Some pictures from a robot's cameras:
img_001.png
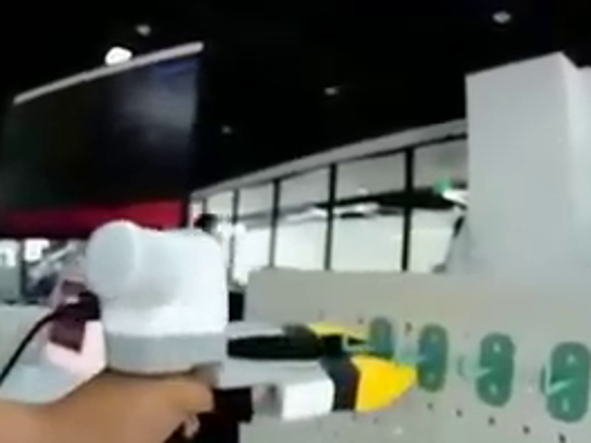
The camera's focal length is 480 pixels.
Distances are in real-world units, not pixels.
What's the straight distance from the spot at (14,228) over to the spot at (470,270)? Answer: Roughly 248.1 cm in a straight line.
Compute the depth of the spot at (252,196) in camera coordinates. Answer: The spot at (252,196) sits about 568.0 cm away.
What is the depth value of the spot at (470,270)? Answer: 272.1 cm, roughly.
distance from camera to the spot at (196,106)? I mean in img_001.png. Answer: Close to 77.8 cm.
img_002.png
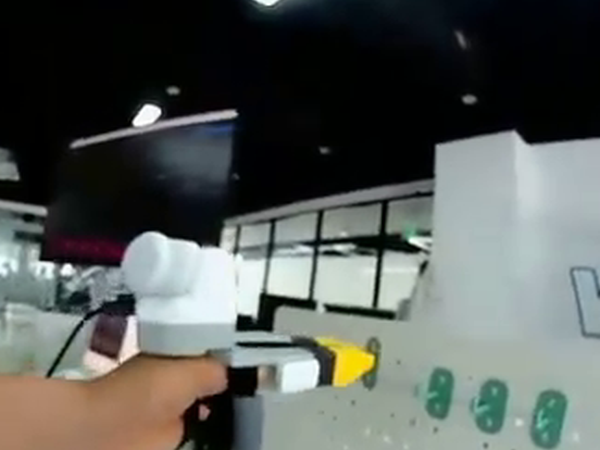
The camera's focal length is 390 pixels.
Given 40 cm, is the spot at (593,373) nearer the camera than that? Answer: Yes
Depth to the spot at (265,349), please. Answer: Approximately 26.5 cm.
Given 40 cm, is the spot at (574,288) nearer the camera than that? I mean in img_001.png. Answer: Yes
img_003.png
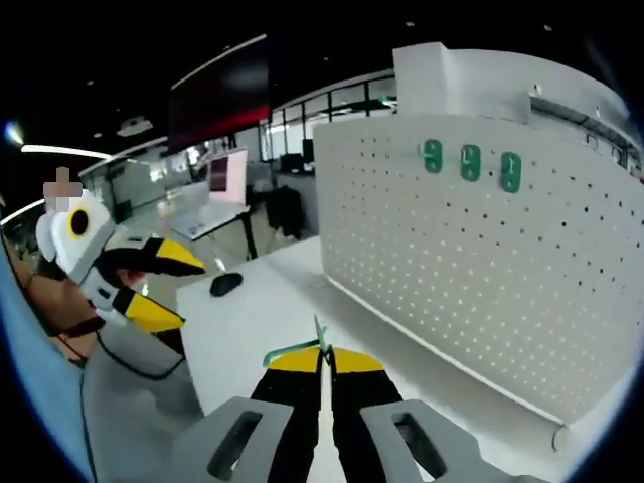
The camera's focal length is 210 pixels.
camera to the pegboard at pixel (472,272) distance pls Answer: Estimated at 23.2 cm.
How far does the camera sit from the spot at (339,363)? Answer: Around 8.7 cm.
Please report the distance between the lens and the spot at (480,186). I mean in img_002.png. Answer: Around 268.2 cm.
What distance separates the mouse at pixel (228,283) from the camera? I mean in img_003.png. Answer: That's 51.3 cm.
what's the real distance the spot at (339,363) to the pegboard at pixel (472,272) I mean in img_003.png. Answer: I'd say 23.7 cm.
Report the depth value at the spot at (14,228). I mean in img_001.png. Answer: 89.5 cm, roughly.
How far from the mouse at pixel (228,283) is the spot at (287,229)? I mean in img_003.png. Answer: I get 234.3 cm.
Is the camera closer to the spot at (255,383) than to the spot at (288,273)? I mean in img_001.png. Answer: Yes
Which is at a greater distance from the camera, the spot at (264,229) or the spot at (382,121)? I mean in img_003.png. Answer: The spot at (264,229) is the more distant one.
